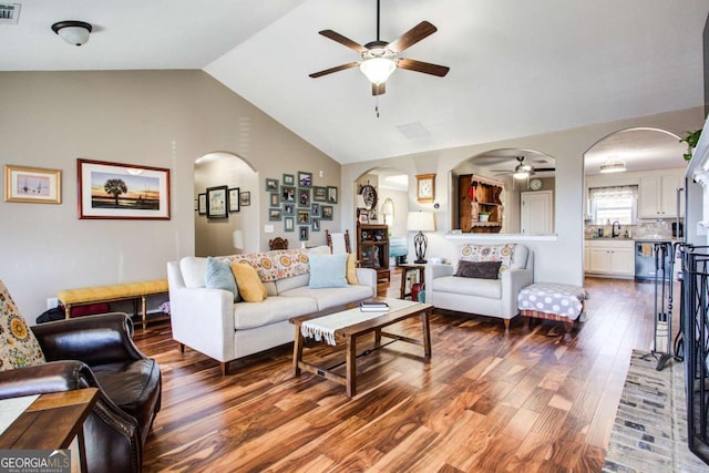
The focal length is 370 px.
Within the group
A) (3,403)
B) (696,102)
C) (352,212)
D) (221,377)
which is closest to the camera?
(3,403)

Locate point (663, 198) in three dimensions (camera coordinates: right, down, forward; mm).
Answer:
(6254, -763, 7551)

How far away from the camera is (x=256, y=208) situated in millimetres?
5980

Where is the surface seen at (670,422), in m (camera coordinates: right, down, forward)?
(1.78, 1.05, 2.10)

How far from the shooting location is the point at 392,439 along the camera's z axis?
2.00 meters

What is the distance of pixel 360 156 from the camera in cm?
671

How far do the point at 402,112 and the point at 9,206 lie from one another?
4592mm

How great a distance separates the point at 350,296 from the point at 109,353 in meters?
2.21

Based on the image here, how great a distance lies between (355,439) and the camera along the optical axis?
2002 millimetres

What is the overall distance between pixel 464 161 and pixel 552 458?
4502 mm

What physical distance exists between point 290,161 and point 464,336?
13.3ft

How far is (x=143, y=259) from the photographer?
15.3 ft

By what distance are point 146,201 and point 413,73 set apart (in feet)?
11.9

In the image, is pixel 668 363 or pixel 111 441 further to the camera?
pixel 668 363

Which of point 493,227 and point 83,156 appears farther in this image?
point 493,227

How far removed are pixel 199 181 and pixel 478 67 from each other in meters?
5.65

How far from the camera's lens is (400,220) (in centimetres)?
1127

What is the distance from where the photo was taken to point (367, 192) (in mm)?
7945

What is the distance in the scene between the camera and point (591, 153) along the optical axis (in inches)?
253

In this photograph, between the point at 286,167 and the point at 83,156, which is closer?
the point at 83,156

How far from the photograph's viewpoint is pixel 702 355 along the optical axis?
1850 mm

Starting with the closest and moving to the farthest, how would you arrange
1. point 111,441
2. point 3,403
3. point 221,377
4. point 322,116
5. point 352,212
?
1. point 3,403
2. point 111,441
3. point 221,377
4. point 322,116
5. point 352,212

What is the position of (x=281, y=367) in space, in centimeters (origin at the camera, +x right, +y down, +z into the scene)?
(-59, 106, 303)
